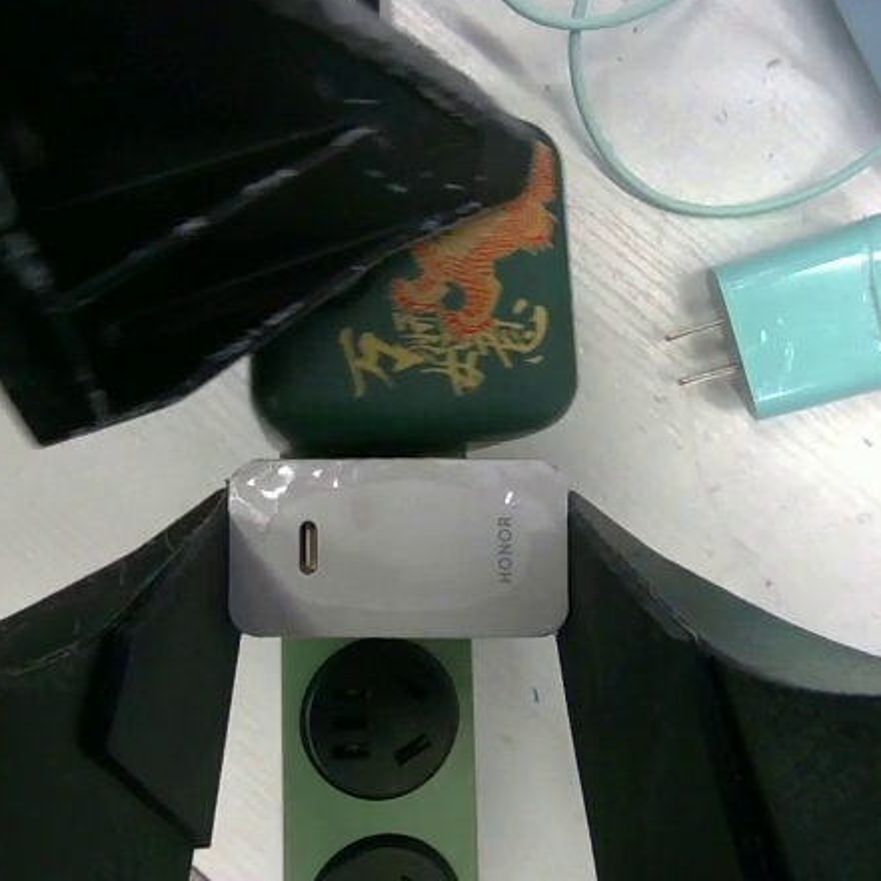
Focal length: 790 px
- Considering only straight-line distance, is the light green socket strip @ 326,820 within 2 in of the gripper's fingertips?
a. Yes
b. No
- b
- What should the robot do to move the white plug @ 362,546 to where the light green socket strip @ 326,820 is? Give the distances along the camera's left/right, up/down and forward/back.
a. 0.4 in to the left, then 2.7 in up, then 1.9 in forward
b. 0.4 in to the left, then 2.7 in down, then 1.9 in forward
- b
